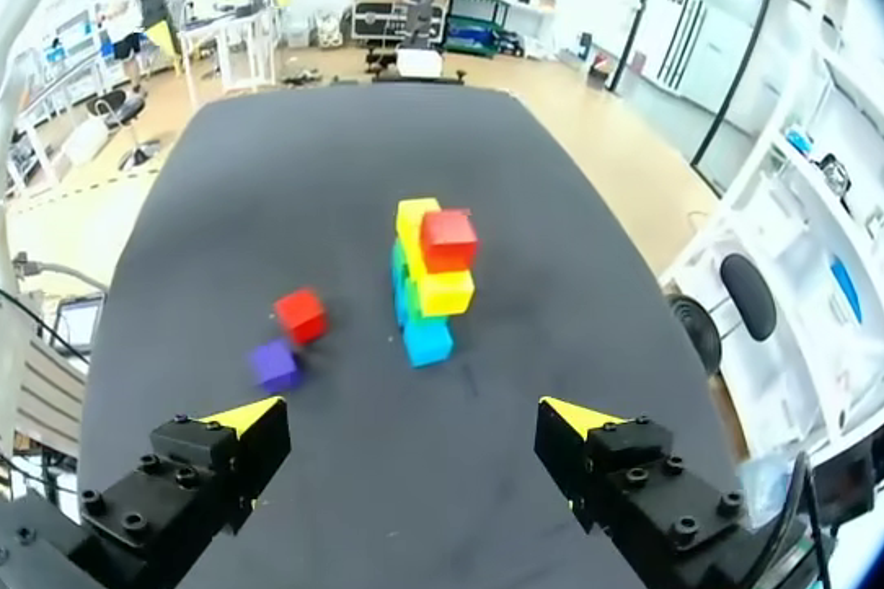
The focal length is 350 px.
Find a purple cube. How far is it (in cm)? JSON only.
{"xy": [278, 374], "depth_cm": 23.0}
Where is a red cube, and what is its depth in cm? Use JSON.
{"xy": [300, 310], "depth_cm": 26.5}
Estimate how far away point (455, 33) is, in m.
3.12
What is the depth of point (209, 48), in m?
2.59
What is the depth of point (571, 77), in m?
3.35
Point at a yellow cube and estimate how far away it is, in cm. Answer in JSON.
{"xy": [444, 294], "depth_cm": 22.6}
